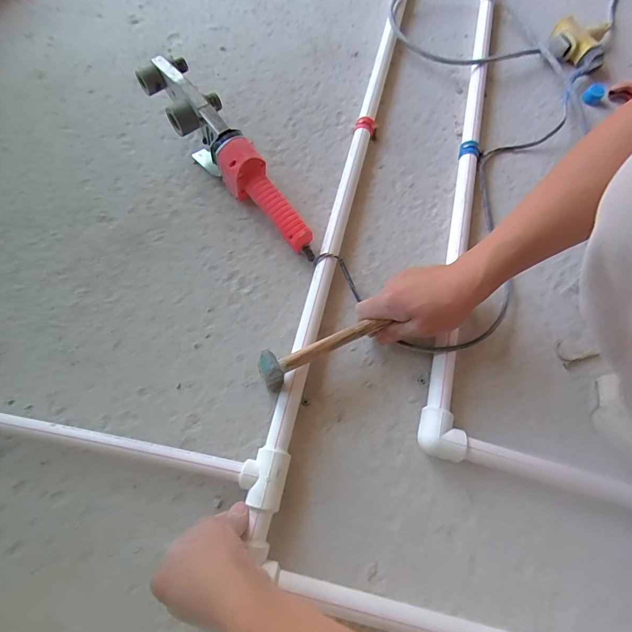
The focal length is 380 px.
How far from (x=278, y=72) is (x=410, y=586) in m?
0.762

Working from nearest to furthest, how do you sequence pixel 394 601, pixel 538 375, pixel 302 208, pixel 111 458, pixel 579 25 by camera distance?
pixel 394 601 < pixel 111 458 < pixel 538 375 < pixel 302 208 < pixel 579 25

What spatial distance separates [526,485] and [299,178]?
499 millimetres

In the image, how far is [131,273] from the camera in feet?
1.665

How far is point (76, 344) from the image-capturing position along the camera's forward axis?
0.469 meters

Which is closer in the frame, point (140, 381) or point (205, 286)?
point (140, 381)

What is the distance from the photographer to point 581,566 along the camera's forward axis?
40.2 centimetres

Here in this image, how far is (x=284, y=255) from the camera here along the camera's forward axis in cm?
52.8

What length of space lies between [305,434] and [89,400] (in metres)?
0.261

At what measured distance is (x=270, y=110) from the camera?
0.624 m

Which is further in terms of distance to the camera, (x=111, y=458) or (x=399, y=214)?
(x=399, y=214)

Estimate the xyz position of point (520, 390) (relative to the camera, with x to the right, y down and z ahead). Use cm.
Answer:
(25.5, 9.3, 47.5)

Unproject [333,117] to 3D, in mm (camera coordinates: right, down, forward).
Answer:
(29, -329, 620)

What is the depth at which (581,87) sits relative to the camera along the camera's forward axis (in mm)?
669

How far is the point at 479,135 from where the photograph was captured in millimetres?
608

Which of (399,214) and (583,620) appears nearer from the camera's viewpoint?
(583,620)

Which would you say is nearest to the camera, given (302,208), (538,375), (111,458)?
(111,458)

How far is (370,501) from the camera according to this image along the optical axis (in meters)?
0.419

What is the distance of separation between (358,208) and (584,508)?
458mm

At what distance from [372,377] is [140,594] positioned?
0.333m

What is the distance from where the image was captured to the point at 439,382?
446 millimetres

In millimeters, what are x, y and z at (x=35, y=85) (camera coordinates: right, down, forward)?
(-488, -400, 639)

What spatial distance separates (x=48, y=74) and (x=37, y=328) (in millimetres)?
493
